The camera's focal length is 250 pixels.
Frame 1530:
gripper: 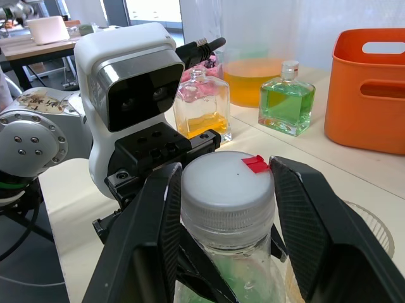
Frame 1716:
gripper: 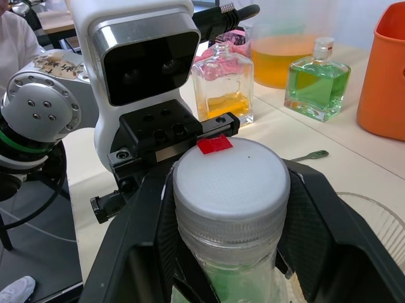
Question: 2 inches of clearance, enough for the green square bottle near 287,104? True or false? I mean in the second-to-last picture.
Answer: false

